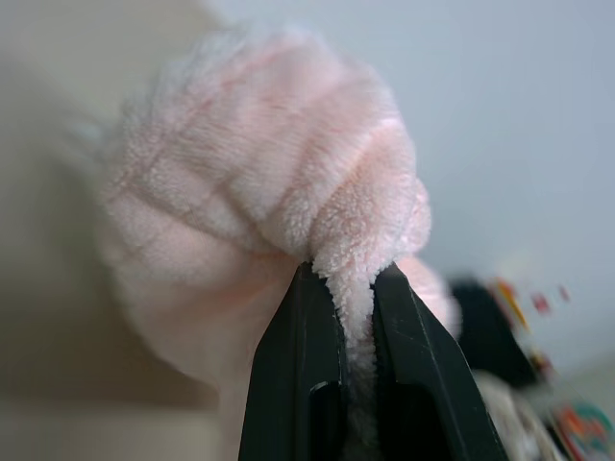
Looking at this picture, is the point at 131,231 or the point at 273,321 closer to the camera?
the point at 273,321

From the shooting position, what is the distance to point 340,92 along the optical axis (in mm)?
92

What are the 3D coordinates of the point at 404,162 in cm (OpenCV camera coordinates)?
(2.2, -1.6, 8.6)

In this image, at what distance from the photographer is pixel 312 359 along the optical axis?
0.062m

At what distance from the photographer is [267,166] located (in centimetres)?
8.5

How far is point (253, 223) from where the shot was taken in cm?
9.1

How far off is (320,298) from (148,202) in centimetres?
5.6

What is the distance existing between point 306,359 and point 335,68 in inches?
2.83

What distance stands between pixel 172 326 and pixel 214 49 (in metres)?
0.079

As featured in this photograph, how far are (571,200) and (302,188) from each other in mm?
996

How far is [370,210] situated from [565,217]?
1.019 meters

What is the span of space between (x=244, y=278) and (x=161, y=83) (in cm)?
5.4

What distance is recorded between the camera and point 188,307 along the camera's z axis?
0.362ft

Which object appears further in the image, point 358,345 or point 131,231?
point 131,231

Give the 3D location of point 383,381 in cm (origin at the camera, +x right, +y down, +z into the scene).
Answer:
(1.3, 2.5, 6.2)

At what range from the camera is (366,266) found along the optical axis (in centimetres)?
7.3

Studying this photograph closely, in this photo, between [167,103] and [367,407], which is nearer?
[367,407]

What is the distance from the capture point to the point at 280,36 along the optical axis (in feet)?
0.312

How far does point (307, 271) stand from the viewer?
0.076 metres

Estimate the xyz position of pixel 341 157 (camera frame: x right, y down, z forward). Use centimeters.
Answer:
(0.8, -1.7, 8.4)

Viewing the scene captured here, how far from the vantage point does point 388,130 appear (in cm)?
8.8
